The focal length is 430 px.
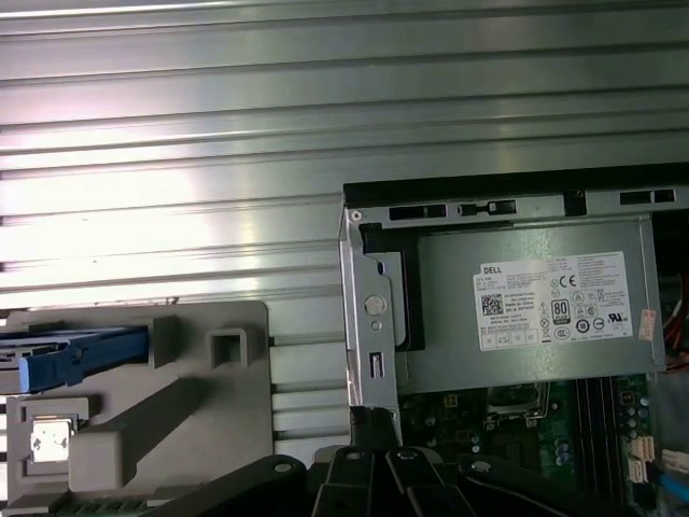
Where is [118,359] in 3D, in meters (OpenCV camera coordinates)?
(-0.149, 0.063, 0.279)

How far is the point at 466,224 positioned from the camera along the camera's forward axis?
0.665 ft

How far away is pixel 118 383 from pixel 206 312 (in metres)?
0.09

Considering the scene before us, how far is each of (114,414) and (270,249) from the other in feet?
0.61

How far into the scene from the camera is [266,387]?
355mm

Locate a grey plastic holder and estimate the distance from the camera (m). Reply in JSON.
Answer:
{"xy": [206, 400], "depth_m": 0.352}

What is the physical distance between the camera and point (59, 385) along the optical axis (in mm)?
218

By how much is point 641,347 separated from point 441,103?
0.838 feet

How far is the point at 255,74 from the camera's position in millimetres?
372

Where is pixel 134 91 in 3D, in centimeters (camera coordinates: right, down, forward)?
(-18.4, -15.2, 36.9)

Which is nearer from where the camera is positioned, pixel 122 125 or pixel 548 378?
pixel 548 378

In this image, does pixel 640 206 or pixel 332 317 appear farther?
pixel 332 317

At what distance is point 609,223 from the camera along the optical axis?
8.30 inches

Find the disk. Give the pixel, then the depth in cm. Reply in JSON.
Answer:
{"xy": [75, 359], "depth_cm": 22.8}

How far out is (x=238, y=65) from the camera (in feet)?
1.22

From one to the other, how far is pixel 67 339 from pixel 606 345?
28.3 cm

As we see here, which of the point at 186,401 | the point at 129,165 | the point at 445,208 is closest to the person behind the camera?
the point at 445,208

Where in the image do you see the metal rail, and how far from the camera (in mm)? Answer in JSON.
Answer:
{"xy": [366, 324], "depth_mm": 192}

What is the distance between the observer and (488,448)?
1.122 feet

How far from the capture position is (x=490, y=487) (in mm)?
98
